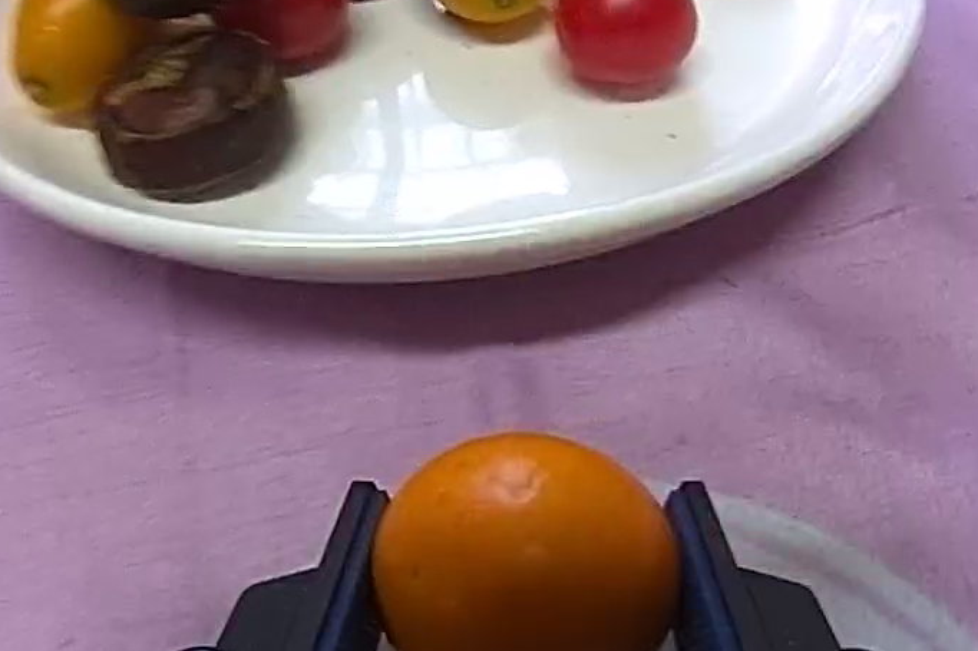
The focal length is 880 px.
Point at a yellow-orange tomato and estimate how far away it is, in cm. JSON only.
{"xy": [524, 567], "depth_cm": 9.3}
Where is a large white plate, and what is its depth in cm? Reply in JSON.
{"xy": [445, 152], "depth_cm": 18.5}
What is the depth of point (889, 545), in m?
0.142
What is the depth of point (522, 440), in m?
0.105
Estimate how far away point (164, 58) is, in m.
0.169
